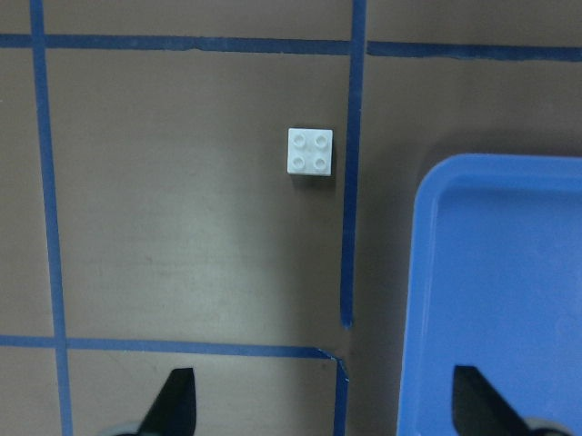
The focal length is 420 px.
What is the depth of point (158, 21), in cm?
31.0
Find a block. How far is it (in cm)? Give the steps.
Location: (310, 144)
Opposite edges: (309, 174), (310, 129)
Apparent size = √((310 − 309)² + (174 − 129)²) = 45 px
Physical size ≈ 3.4 cm
Depth = focal length × physical size / apparent size = 420 × 3.4 / 45 = 31.7 cm
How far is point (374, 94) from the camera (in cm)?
30.8
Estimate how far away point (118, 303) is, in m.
0.347
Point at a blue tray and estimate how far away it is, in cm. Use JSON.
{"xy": [496, 290], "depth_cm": 32.5}
